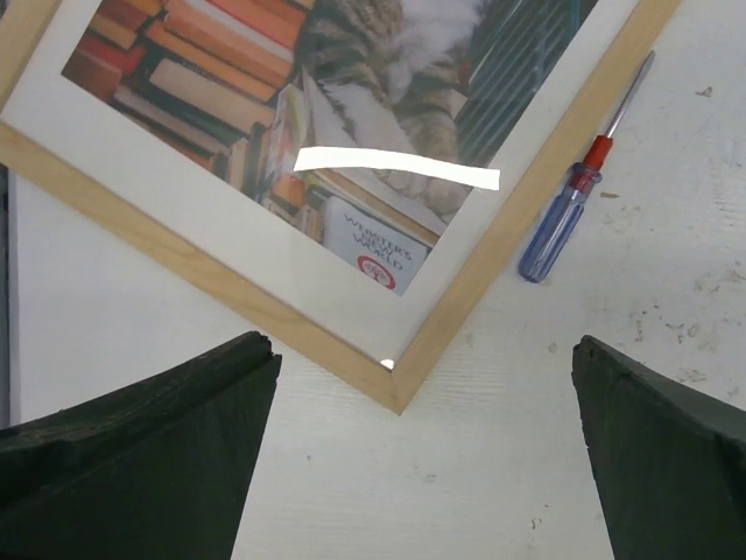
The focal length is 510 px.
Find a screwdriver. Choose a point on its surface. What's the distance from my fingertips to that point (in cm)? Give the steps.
Where the fingertips would meet: pixel (420, 343), depth ≈ 14.9 cm
Screwdriver: pixel (565, 210), depth ≈ 32.5 cm
Forward = object depth - fingertip depth = 32.5 - 14.9 = 17.6 cm
Right of the fingertips ≈ 8.8 cm
Down from the fingertips ≈ -6.6 cm
Distance = sqrt(forward^2 + right^2 + down^2) = sqrt(17.6^2 + 8.8^2 + (-6.6)^2) = 20.8 cm
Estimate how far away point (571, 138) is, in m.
0.32
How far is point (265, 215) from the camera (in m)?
0.33
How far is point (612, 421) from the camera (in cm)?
11.5
